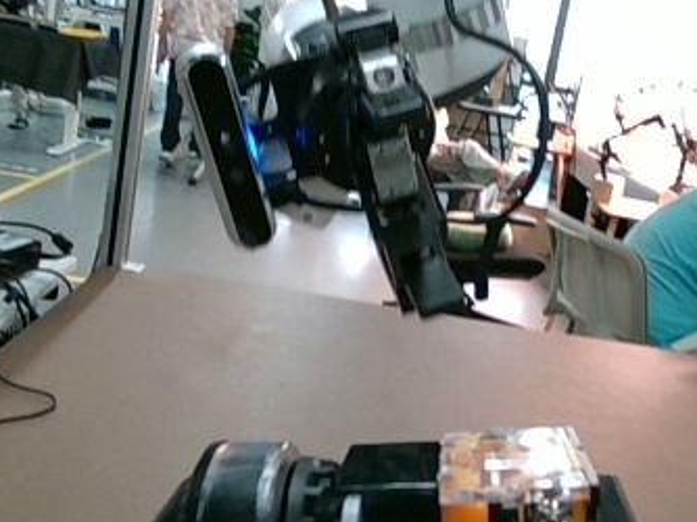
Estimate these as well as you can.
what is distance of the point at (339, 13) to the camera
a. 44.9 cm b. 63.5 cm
a. 44.9 cm

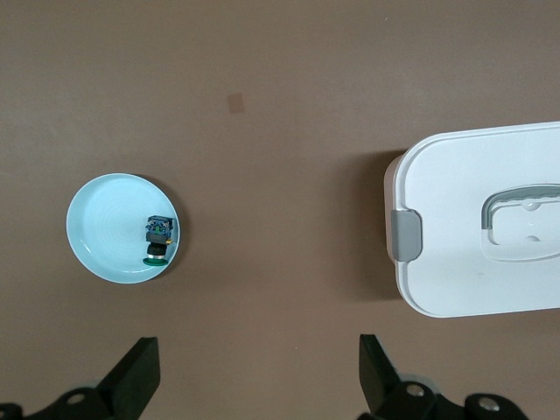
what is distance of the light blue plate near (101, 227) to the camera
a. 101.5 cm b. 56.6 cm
b. 56.6 cm

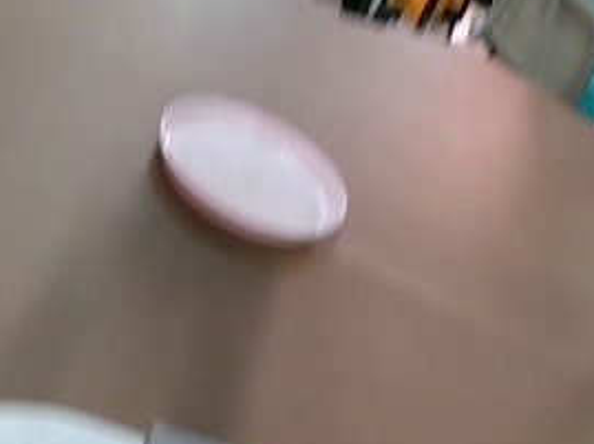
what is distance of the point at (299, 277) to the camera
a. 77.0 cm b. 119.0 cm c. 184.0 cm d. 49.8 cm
a. 77.0 cm

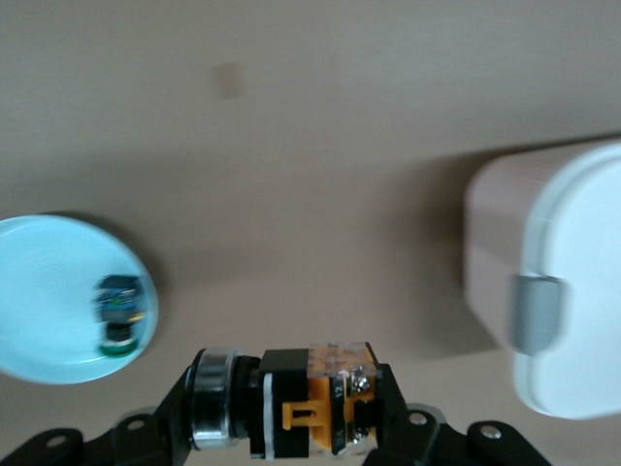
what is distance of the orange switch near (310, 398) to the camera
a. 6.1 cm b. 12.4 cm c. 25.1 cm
b. 12.4 cm

